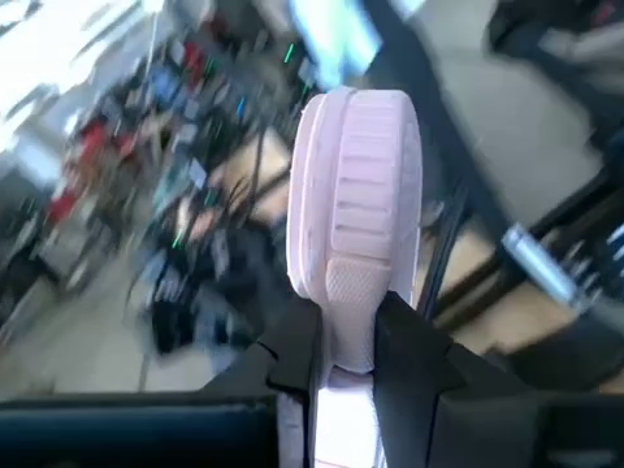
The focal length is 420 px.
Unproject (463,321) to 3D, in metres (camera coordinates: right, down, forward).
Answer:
(0.265, 0.153, 0.733)

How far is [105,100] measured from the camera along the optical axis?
14.376ft

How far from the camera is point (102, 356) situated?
12.481 feet

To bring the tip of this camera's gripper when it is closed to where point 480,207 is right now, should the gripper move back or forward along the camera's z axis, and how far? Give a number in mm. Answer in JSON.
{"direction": "forward", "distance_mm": 510}

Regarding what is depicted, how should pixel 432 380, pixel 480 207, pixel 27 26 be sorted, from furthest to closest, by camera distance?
pixel 27 26, pixel 480 207, pixel 432 380

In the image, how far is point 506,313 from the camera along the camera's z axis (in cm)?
69.3

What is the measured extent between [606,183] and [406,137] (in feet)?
2.68

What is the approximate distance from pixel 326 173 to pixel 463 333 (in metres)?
0.70

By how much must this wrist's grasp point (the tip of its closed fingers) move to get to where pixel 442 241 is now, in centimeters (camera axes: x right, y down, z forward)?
(19.5, -0.9, 55.2)

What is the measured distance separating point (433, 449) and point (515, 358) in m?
0.61

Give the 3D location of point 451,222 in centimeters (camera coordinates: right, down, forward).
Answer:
(21.1, -1.7, 63.7)

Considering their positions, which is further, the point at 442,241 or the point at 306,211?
the point at 442,241

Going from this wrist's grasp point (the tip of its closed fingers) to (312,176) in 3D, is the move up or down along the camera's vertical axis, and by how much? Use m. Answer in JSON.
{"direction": "up", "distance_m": 0.033}

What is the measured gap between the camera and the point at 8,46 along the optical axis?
3.98m

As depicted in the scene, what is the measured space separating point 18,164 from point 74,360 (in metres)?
2.12

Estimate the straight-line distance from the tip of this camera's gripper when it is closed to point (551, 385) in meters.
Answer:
0.55

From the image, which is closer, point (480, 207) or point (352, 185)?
point (352, 185)

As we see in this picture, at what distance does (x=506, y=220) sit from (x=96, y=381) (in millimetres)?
3780

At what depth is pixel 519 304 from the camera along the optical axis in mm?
691

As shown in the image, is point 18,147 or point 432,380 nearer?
point 432,380

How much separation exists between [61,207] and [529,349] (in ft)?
16.73

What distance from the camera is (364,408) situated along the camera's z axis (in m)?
0.10

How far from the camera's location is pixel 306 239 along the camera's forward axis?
0.09 meters

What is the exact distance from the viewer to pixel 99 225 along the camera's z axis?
481.4 centimetres

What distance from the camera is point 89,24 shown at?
13.534 feet

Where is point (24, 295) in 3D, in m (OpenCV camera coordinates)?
(-3.303, 0.708, 4.777)

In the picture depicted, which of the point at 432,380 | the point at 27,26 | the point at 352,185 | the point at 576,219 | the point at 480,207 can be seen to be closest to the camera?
the point at 432,380
